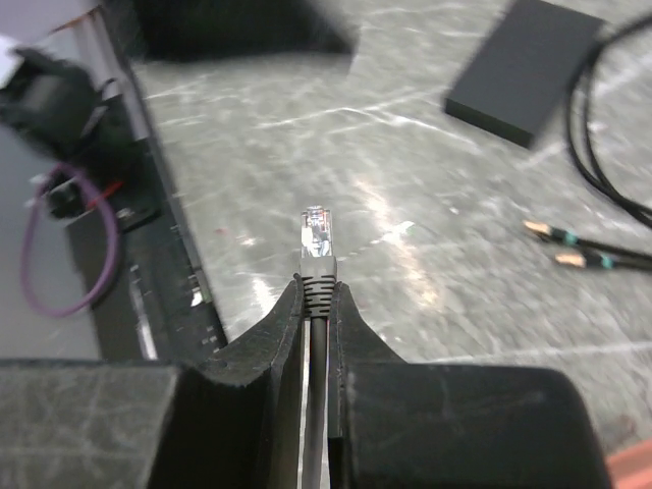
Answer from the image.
Planning a pinch grasp: is the connector located at column 318, row 267 narrower than the 3 centimeters finger gap? Reply YES or NO.
YES
